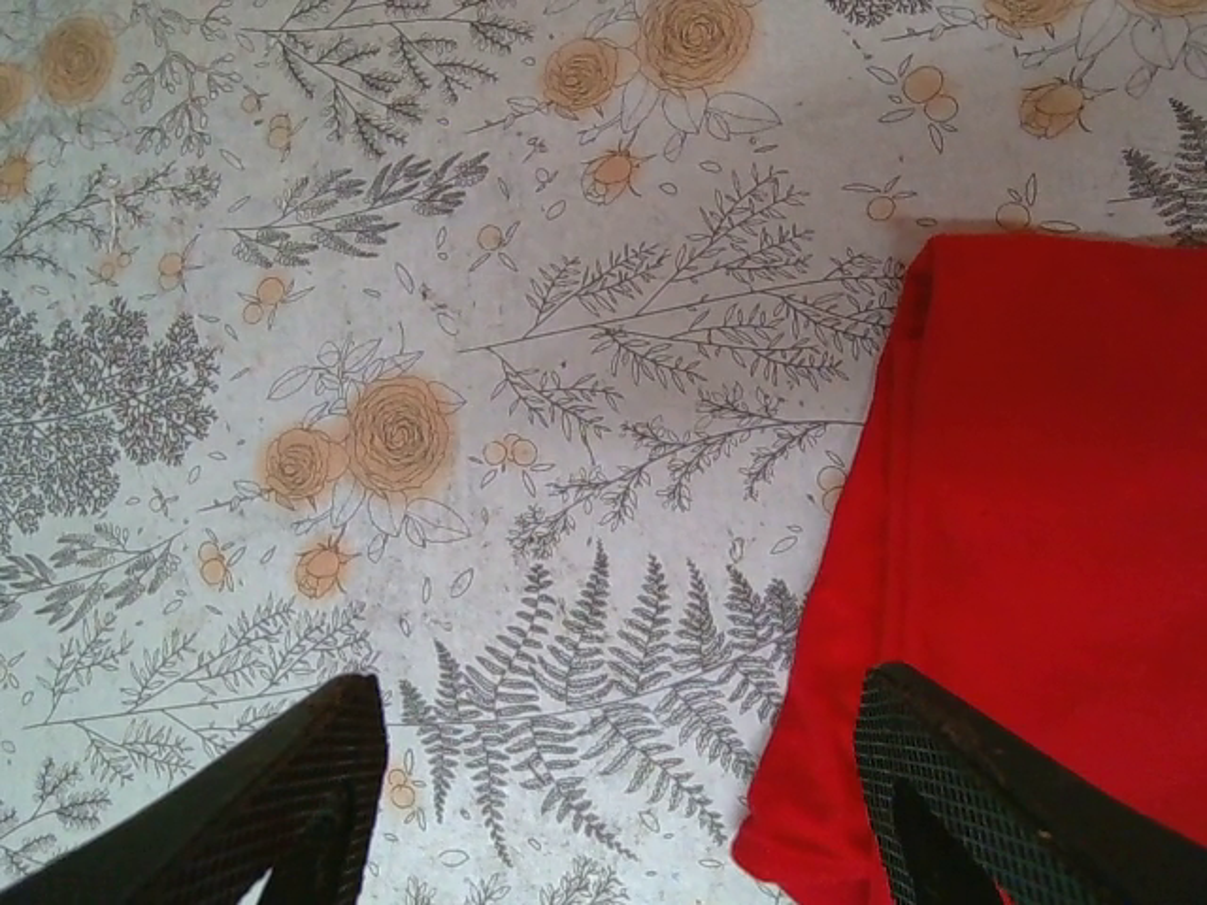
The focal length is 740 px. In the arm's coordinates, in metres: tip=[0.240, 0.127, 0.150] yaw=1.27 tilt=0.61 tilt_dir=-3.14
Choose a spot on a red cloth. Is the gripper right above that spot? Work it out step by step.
Red cloth: at (1057, 547)
Spot straight below the gripper: (710, 608)
Offset right in the picture ≈ 0.096 m
Offset up in the picture ≈ 0.018 m
Picture right, in the arm's axes = (cos(yaw), sin(yaw)) = (cos(1.27), sin(1.27)) = (0.296, 0.955)
Picture up, in the arm's axes = (-sin(yaw), cos(yaw)) = (-0.955, 0.296)
Move = offset right × picture right + offset up × picture up = 0.096 × (0.296, 0.955) + 0.018 × (-0.955, 0.296) = (0.011, 0.097) m
Goal = tip + move = (0.240, 0.127) + (0.011, 0.097) = (0.251, 0.224) m
Length of the move = √(0.011² + 0.097²) = 0.098 m
Lined up (within 0.02 m)? 0.098 ≥ 0.02, so no
